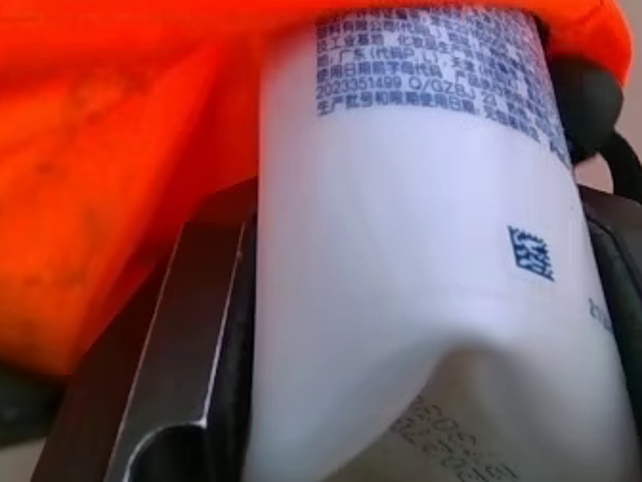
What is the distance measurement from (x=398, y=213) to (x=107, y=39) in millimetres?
38

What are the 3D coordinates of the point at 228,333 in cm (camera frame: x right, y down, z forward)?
(-0.8, 0.8, 6.5)

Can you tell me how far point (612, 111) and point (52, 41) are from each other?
7.3cm

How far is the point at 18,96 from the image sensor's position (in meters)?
0.07

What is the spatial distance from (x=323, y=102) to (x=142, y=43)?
2.3 centimetres

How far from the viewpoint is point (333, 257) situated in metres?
0.06

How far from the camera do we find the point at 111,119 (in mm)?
81

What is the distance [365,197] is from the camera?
62 mm

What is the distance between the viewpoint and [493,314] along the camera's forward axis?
0.188 feet

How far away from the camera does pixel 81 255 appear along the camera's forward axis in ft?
0.25

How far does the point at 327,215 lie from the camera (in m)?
0.06

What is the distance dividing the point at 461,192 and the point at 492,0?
3.2 cm

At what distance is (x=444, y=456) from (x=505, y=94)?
1.30 inches

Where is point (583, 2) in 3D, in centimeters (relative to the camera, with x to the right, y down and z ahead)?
(3.5, -3.1, 9.6)

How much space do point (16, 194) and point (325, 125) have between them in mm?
31

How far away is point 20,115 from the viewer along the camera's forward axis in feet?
0.25

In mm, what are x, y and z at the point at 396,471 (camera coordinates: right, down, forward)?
(7, 20, 68)

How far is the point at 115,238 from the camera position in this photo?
0.257 ft
